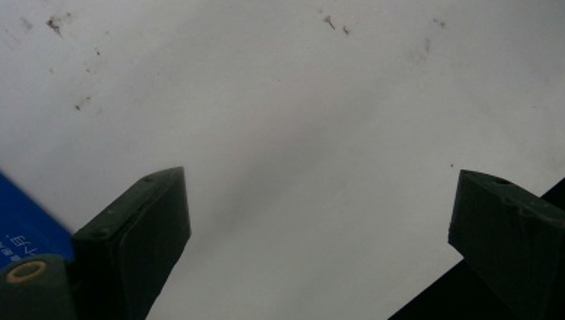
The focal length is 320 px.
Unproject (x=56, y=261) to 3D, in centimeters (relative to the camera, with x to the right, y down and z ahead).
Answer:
(-4.6, 2.1, 6.5)

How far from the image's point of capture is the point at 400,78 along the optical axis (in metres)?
0.18

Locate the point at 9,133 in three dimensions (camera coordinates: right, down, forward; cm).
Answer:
(-14.8, -1.4, 17.3)

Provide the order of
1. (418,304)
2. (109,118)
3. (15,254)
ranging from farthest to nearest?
1. (418,304)
2. (109,118)
3. (15,254)

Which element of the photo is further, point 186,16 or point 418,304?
point 418,304

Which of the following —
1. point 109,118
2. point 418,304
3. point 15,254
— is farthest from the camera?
point 418,304

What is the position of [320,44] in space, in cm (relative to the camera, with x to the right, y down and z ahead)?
(2.1, -6.2, 17.1)

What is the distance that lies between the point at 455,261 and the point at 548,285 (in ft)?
0.51

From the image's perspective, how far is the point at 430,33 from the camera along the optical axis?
0.17m

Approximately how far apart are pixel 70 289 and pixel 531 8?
23.4cm

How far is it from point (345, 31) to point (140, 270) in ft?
0.49

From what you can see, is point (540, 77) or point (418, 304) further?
point (418, 304)

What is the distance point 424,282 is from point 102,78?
0.22 meters

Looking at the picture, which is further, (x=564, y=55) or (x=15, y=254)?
(x=564, y=55)

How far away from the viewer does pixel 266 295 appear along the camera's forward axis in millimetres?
198

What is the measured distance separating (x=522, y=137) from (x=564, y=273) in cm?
16.0

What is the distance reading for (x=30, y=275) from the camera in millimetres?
61

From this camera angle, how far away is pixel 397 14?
0.17 m

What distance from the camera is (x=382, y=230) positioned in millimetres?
193

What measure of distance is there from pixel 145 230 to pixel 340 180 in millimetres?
130

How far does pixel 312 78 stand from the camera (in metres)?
0.17

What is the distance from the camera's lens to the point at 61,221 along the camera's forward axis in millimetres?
183

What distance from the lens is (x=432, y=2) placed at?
0.17 meters
